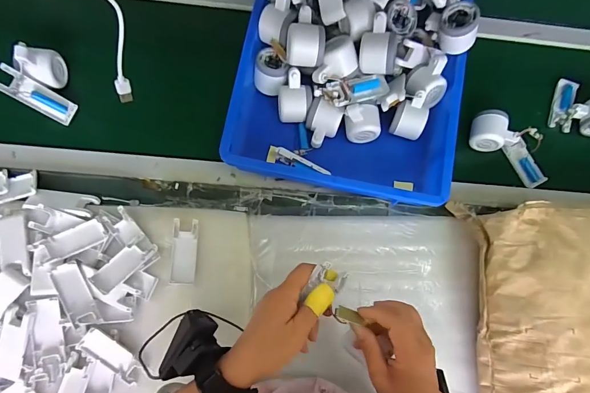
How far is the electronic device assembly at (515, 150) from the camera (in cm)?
62.7
